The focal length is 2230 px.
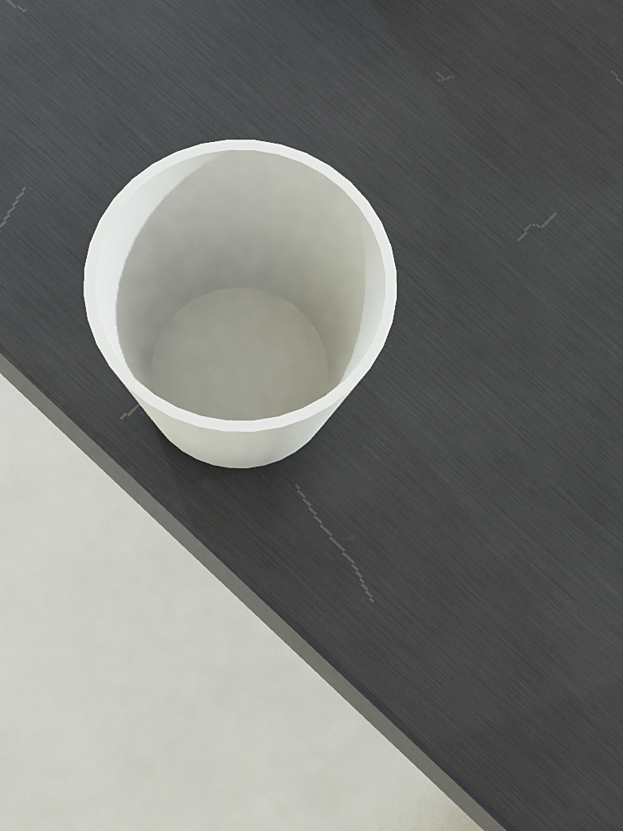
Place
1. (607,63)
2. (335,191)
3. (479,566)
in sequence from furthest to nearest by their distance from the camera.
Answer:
(607,63) > (479,566) > (335,191)

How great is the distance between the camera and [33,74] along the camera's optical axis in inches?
27.37

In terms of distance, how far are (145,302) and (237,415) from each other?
0.144 ft

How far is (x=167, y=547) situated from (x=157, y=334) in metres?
0.864

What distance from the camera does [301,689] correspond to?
4.894ft

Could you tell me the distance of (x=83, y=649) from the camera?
149.5 centimetres

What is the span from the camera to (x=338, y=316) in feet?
2.122

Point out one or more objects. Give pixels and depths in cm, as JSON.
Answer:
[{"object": "cup", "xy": [240, 296], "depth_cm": 67.1}]

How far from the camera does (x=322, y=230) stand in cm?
62.7

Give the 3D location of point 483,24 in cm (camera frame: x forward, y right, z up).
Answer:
(70.6, 5.4, 12.4)

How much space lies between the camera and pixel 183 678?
4.892 ft

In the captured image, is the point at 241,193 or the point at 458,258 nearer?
the point at 241,193

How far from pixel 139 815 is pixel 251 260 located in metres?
0.867

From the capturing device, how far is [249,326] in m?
0.668

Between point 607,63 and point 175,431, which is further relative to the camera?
point 607,63

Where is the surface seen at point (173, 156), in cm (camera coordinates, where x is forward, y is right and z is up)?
(60.6, -3.8, 7.0)

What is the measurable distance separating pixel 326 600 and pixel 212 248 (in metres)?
0.108

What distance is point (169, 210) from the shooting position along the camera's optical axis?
0.623m
